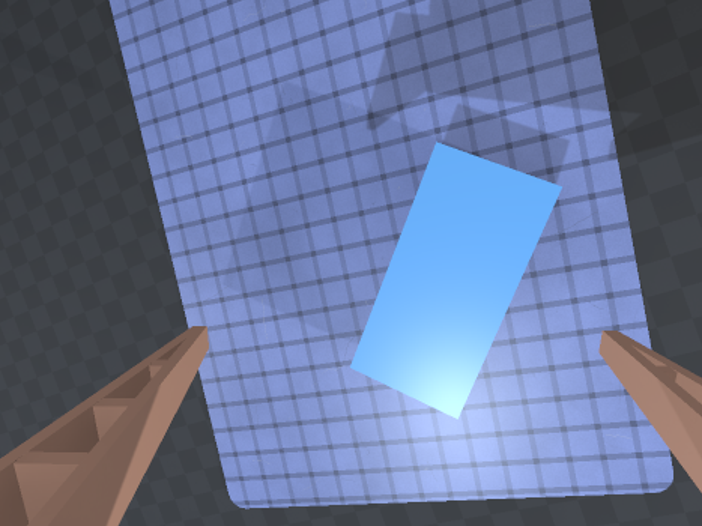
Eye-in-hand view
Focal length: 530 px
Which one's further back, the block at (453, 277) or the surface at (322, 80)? The surface at (322, 80).
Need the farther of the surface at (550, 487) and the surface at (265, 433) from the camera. The surface at (265, 433).
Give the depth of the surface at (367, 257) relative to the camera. ~281 mm.
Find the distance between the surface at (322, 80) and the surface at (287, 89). ~20 mm.
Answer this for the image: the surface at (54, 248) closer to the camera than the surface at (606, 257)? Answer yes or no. No.
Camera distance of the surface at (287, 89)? ~282 mm.
